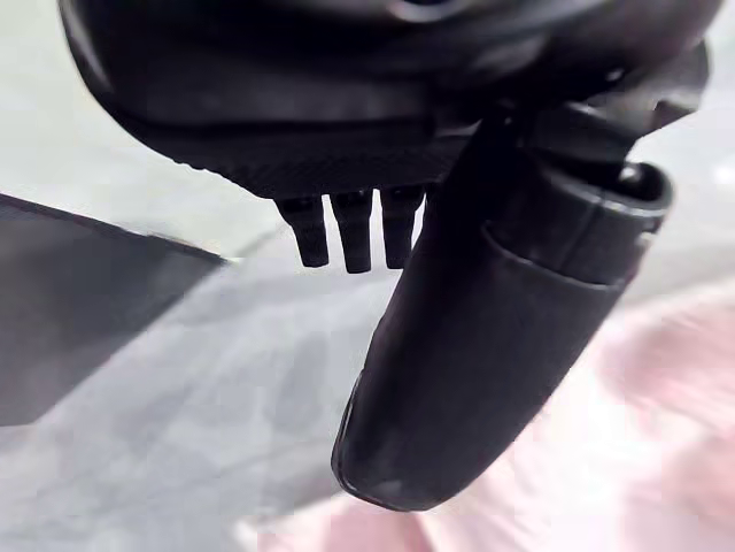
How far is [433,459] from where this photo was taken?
0.070m

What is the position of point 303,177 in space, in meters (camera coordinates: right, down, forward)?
(-0.016, -0.023, 0.070)

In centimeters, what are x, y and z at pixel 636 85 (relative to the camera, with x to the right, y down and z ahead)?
(3.3, -2.7, 4.6)

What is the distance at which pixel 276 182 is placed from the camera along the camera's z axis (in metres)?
0.072

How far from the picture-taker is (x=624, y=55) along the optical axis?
4.3 cm

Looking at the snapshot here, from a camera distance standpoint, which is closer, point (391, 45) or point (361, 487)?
point (391, 45)

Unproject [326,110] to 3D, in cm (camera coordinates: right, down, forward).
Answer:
(-0.8, -2.6, 5.0)

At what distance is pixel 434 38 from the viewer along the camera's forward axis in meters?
0.042

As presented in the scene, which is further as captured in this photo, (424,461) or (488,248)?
(424,461)

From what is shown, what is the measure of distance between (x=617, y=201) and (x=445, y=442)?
0.162 ft

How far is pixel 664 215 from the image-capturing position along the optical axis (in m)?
0.047

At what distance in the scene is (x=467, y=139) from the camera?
0.185 ft

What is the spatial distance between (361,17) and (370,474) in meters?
0.081

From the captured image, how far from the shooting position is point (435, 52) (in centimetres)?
4.3

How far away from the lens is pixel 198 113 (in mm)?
50

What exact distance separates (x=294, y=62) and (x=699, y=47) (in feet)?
0.187

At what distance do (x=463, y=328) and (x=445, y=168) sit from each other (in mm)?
33

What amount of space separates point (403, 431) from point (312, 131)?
56 mm

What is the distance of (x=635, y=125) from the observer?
45mm

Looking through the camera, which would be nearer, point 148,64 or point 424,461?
point 148,64

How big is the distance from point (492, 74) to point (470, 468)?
0.070 metres
